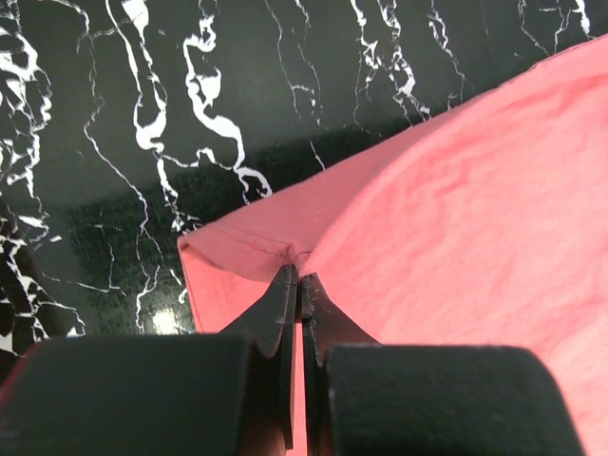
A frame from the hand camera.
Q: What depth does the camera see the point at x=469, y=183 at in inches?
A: 11.0 inches
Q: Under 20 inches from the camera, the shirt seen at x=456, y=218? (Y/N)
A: Y
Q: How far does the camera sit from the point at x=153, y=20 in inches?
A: 9.2 inches
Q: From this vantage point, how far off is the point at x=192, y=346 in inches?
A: 1.4 inches
